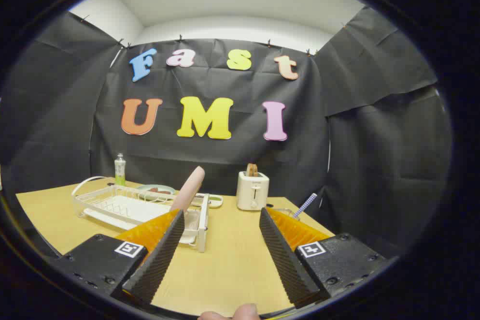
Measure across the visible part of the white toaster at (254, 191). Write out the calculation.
Physical size ≈ 13.2 cm
Edges: (236, 190), (267, 192)
Size in the image = √((267 − 236)² + (192 − 190)²) = 31 px
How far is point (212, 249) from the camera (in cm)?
30.9
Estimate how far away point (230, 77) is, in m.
1.008
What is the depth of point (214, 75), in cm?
100.1
